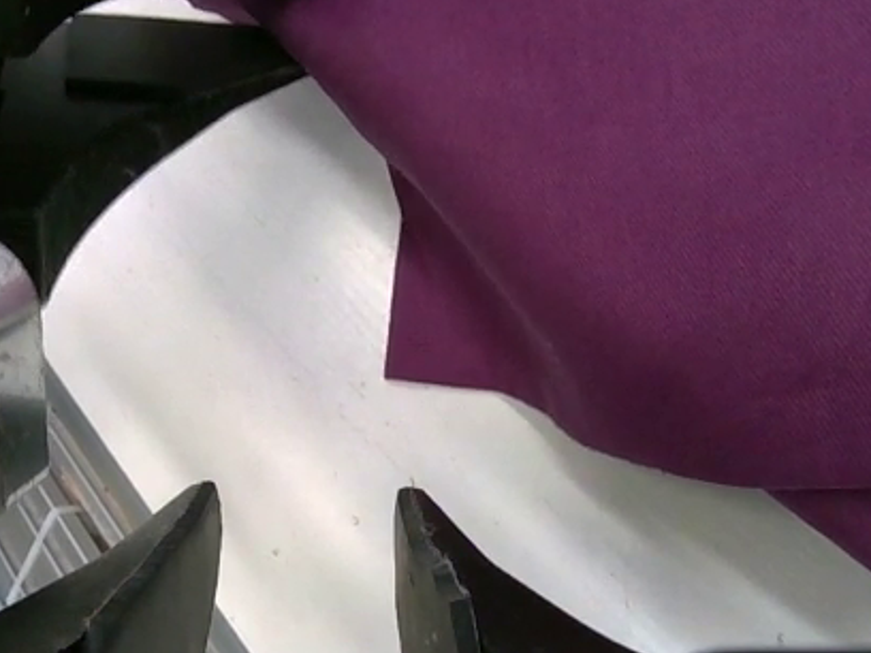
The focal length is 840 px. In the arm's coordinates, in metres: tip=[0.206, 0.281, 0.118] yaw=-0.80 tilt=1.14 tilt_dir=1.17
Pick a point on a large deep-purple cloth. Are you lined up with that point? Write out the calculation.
Large deep-purple cloth: pixel (697, 135)
Where the gripper would land if it went straight down: (304, 509)
Error right in the picture ~ 0.058 m
Error up in the picture ~ 0.067 m
Picture right, in the arm's axes = (cos(yaw), sin(yaw)) = (cos(-0.80), sin(-0.80)) = (0.697, -0.717)
Picture up, in the arm's axes = (-sin(yaw), cos(yaw)) = (0.717, 0.697)
Move = error right * picture right + error up * picture up = 0.058 * (0.697, -0.717) + 0.067 * (0.717, 0.697) = (0.088, 0.005) m
Target = tip + move = (0.206, 0.281) + (0.088, 0.005) = (0.294, 0.286) m
Distance to move = sqrt(0.088**2 + 0.005**2) = 0.088 m
Lined up (within 0.02 m)? 0.088 >= 0.02, so no
